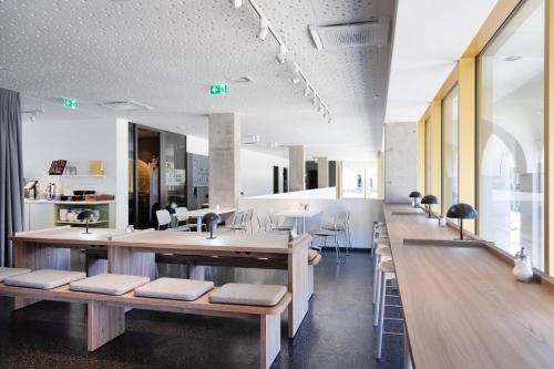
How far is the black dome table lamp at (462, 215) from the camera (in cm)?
229.4
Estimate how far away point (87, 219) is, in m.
3.914
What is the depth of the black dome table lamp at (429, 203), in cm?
369.3
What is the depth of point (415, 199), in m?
4.920
